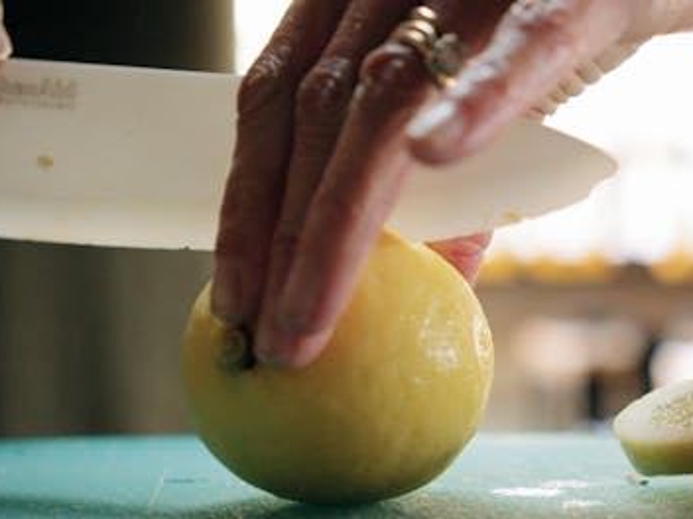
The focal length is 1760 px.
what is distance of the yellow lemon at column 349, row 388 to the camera 38.9 centimetres.
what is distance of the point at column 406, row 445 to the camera 39.7 centimetres.
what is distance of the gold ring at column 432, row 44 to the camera 37.0 centimetres.
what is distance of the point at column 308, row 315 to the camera 36.3 centimetres.
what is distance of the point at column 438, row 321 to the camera 40.4 centimetres.
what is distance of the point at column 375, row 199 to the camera 36.5 centimetres.
